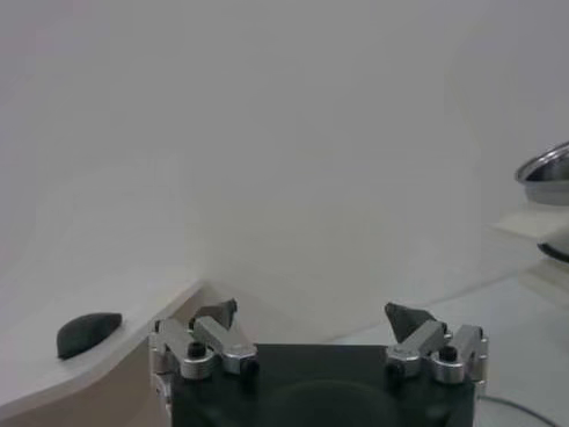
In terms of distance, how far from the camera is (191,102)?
0.666 metres

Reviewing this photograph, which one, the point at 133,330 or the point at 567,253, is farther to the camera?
the point at 133,330

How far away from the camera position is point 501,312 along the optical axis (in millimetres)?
558

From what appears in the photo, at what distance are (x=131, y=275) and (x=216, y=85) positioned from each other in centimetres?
39.1

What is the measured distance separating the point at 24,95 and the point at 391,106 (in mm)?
649

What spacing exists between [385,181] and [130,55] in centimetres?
49.0

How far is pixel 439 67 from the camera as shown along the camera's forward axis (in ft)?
2.008

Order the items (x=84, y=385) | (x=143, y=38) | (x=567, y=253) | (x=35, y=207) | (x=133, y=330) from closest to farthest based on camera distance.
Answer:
(x=567, y=253) < (x=84, y=385) < (x=133, y=330) < (x=143, y=38) < (x=35, y=207)

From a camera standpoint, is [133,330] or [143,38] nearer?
[133,330]

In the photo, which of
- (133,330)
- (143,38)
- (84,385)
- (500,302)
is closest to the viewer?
(84,385)

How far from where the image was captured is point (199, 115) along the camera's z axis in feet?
2.192

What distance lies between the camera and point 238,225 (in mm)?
697

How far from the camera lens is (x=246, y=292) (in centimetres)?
72.0

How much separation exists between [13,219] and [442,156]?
2.642 ft

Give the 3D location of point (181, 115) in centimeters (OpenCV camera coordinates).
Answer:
(-18.0, -17.1, 67.2)

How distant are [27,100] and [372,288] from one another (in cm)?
71.0

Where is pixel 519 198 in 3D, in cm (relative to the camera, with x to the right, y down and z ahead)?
(40.3, -2.5, 63.4)

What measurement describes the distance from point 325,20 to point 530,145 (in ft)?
1.304

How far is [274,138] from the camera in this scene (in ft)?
2.171

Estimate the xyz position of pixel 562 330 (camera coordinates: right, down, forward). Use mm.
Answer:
(351, 147, 463)

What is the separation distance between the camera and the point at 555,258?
329 mm

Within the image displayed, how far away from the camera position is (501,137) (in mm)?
619
